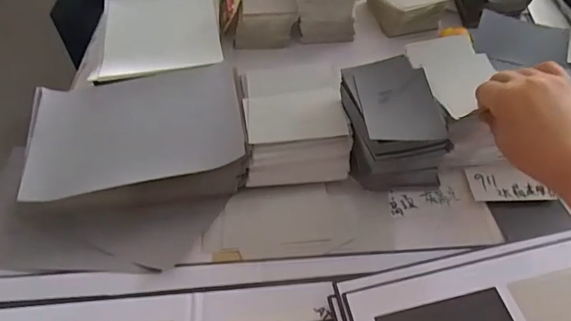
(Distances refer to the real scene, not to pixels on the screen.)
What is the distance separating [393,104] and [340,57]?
0.182 meters

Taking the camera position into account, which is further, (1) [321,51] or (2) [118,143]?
(1) [321,51]

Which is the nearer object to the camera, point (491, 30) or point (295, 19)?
point (491, 30)

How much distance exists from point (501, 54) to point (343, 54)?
0.687 ft

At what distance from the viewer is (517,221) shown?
465 mm

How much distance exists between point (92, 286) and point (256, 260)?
6.11 inches

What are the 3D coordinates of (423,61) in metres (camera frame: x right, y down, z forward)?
(0.164, -0.117, 0.530)

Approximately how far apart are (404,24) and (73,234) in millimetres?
524

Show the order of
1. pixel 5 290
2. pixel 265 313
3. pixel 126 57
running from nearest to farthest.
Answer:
pixel 265 313
pixel 5 290
pixel 126 57

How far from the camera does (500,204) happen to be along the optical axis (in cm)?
48.3

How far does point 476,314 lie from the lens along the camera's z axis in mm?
372

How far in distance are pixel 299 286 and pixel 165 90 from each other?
0.986 feet

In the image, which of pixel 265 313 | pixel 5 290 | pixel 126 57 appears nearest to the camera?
pixel 265 313

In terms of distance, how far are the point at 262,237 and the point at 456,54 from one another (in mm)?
316

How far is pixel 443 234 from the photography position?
462mm

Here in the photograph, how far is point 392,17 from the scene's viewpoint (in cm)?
67.8

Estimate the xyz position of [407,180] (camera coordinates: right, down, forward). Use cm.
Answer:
(13.4, 2.2, 49.6)

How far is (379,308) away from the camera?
1.251 ft

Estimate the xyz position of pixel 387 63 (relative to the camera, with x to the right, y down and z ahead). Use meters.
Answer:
(0.121, -0.115, 0.533)

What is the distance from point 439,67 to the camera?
20.59 inches

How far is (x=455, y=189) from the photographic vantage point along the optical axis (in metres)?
0.496

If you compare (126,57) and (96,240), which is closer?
(96,240)

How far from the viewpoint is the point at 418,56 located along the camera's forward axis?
21.15 inches
